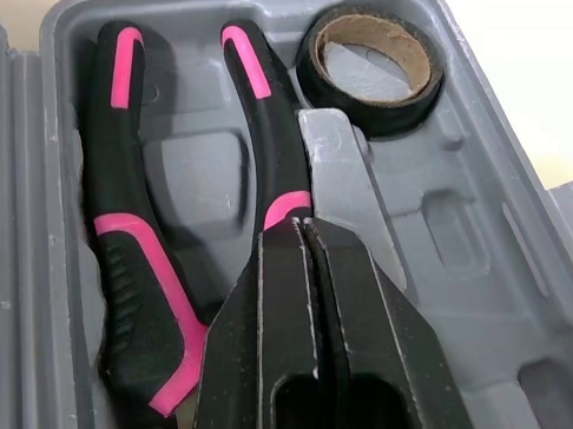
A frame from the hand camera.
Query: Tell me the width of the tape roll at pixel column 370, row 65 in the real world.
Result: Just about 4.0 cm.
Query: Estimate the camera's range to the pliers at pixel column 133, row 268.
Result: Maybe 9.4 cm.
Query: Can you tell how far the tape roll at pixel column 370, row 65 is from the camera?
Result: Around 13.4 cm.
